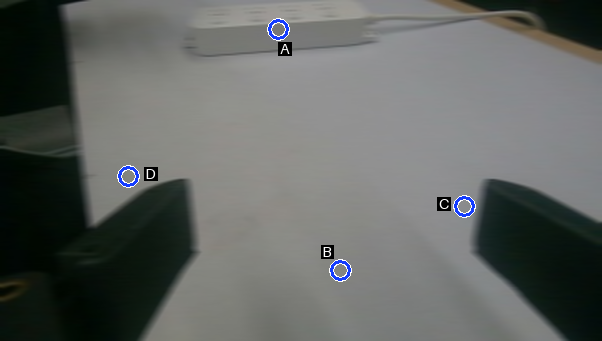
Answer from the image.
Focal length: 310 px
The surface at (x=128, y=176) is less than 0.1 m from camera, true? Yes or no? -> No.
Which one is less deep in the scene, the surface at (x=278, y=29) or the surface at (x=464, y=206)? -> That would be the surface at (x=464, y=206).
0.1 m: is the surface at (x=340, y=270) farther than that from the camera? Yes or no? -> Yes.
